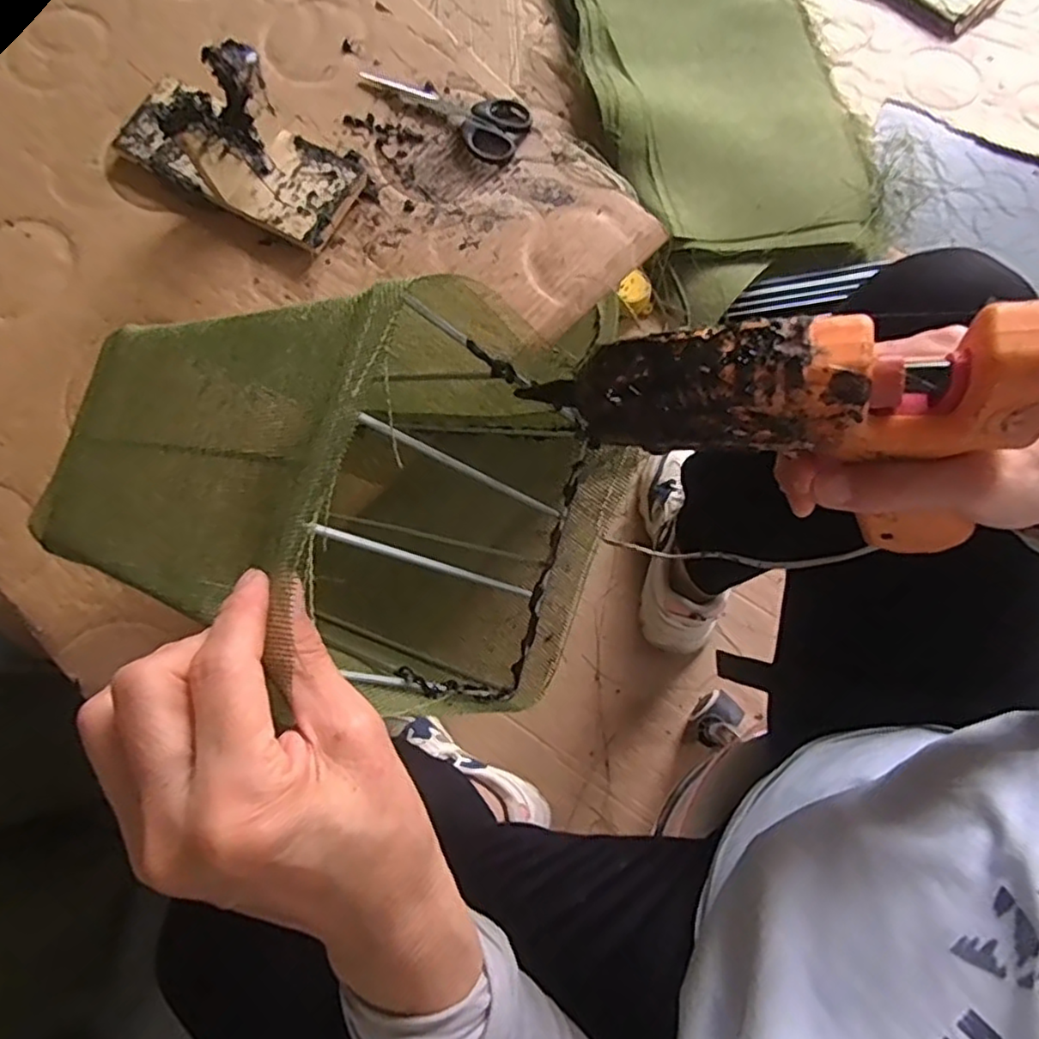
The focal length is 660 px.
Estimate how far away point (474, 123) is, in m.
0.562
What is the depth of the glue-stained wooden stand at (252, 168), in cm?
50.8
